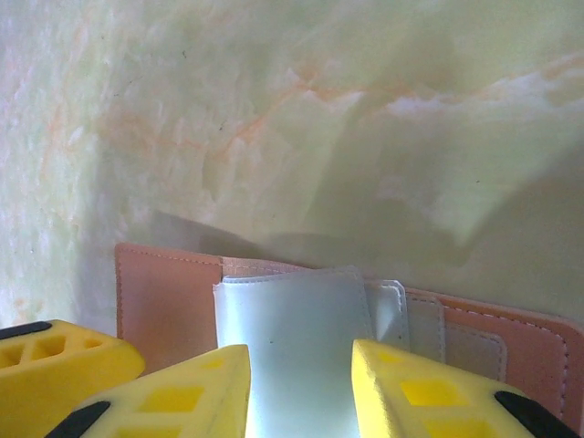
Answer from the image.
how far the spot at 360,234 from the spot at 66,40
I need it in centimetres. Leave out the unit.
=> 26.3
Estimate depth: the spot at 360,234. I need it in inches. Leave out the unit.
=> 4.0
